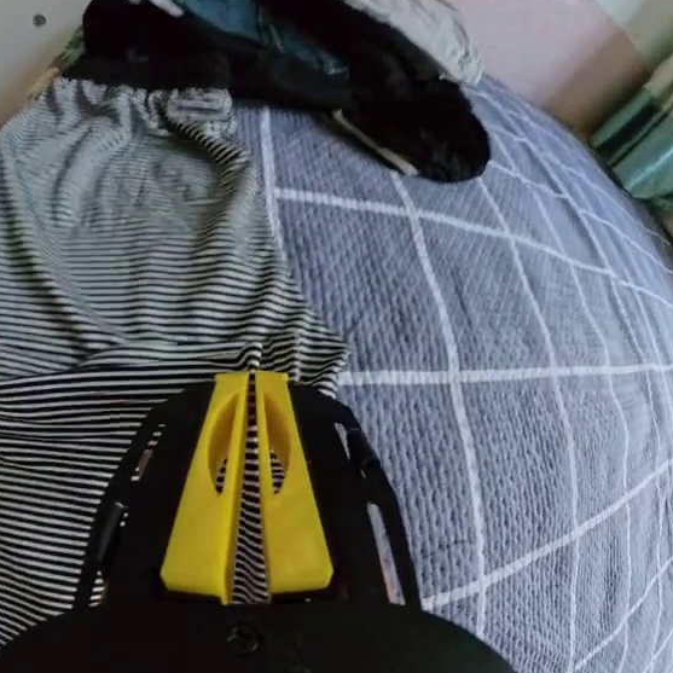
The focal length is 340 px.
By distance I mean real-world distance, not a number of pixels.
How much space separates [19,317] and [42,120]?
0.648 ft

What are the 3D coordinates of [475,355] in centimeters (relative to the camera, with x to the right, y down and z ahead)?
(12.4, 1.5, 29.5)

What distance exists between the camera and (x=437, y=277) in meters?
0.32

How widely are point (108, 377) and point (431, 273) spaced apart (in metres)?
0.28

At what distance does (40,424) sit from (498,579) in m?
0.35

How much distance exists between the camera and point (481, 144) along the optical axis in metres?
0.38

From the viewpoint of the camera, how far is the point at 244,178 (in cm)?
25.1

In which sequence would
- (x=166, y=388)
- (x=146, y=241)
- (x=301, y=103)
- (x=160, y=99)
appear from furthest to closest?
(x=301, y=103), (x=160, y=99), (x=146, y=241), (x=166, y=388)

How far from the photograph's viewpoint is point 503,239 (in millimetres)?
390

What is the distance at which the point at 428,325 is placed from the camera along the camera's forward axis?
286 mm

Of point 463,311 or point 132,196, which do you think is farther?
point 463,311

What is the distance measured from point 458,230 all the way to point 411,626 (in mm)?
375

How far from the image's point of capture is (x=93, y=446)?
5.83 inches

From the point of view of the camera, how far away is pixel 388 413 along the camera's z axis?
241 millimetres

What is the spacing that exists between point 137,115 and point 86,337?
0.22 m

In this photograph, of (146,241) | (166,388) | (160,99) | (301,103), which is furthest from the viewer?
(301,103)

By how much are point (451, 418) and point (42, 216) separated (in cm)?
35.0

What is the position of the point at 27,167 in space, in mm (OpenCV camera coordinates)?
(-231, -146, 178)

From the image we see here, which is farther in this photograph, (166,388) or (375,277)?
(375,277)

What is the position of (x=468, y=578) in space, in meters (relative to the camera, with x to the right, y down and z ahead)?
(0.111, 0.178, 0.213)

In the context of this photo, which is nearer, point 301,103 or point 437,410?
point 437,410

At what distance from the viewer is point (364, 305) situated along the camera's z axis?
0.27m

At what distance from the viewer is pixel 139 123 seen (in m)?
0.24
